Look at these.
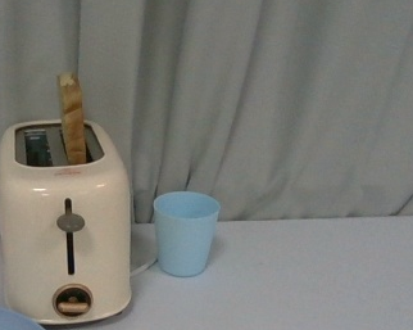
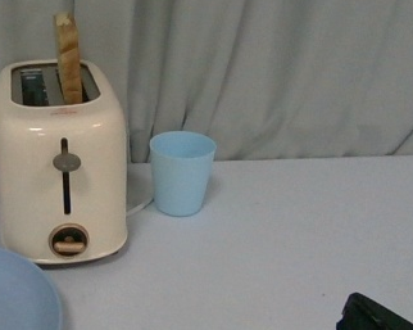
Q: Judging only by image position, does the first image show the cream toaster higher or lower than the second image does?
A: lower
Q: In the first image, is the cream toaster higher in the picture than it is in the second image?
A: no
